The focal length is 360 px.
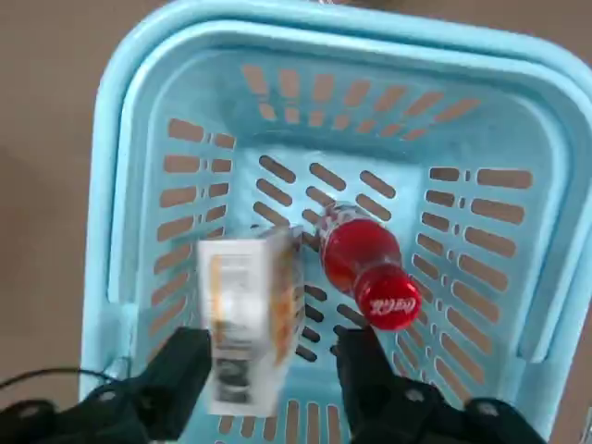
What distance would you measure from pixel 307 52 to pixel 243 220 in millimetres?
205

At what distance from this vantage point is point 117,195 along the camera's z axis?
0.161 meters

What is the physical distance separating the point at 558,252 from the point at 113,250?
20.6 cm

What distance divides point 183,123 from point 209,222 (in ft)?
0.310

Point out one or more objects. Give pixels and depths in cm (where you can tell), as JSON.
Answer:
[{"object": "Coca-Cola", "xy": [363, 264], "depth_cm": 18.4}, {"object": "cookies", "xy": [248, 319]}]

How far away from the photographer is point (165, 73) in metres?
0.157

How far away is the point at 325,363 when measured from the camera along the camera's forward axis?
35.9 cm

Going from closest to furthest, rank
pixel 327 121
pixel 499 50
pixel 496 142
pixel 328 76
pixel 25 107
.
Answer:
pixel 499 50 < pixel 328 76 < pixel 496 142 < pixel 327 121 < pixel 25 107

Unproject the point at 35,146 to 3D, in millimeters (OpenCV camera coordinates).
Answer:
(-247, -74, 332)

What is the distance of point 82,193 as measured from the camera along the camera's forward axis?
0.338 m

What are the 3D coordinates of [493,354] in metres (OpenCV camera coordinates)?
(0.107, 0.071, 0.196)

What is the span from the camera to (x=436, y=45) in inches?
5.78

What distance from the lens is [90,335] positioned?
169 millimetres

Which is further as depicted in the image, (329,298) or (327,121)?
(329,298)

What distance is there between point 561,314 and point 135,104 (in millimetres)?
215

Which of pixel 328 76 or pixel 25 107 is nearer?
pixel 328 76

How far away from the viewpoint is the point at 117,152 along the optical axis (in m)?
0.158

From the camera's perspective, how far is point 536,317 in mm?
172
